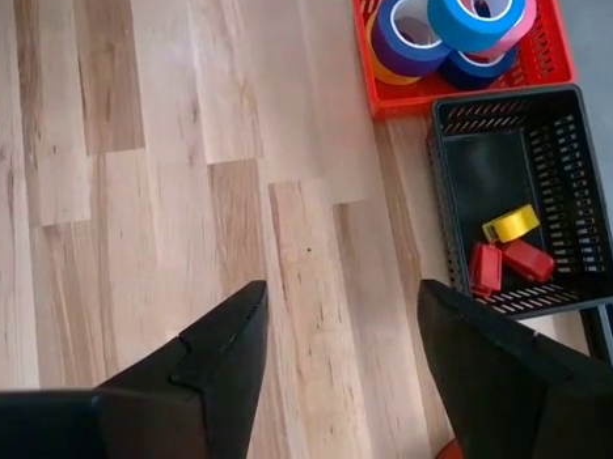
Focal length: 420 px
To get farther from the blue roll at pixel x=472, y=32, which way should the gripper slide sideways in the camera's view, left or right?
=> left
If the red basket at pixel x=544, y=67 were nudged away from the picture's centre line, which way would it travel, right or left?
=> right
To slide the black basket at pixel x=512, y=156 toward the centre of the photo, which side of it should you push on, left or right?
=> right
